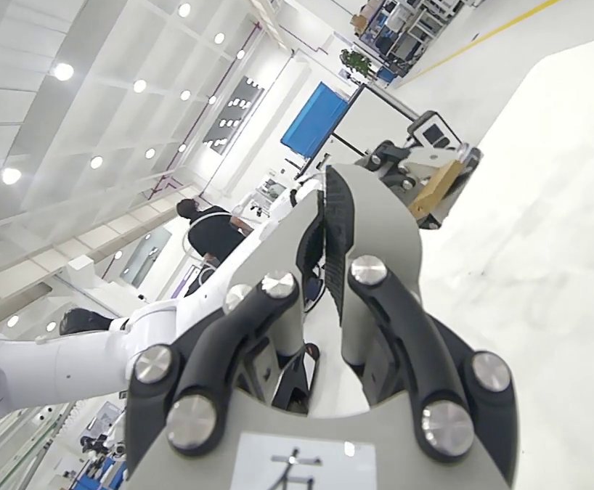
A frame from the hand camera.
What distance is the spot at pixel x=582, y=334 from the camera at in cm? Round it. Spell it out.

Twenty-five centimetres.

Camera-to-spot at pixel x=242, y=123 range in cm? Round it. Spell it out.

Six hundred thirty-nine centimetres.

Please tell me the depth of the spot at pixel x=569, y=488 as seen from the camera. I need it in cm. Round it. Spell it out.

Twenty-one centimetres.

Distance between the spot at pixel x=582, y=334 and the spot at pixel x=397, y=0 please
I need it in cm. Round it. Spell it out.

Six hundred forty-seven centimetres.

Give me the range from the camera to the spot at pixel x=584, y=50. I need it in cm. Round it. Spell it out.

Forty centimetres.

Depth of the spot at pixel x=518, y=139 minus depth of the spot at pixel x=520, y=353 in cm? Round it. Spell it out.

Sixteen centimetres.

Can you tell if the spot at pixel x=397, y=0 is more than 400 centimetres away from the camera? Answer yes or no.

Yes.

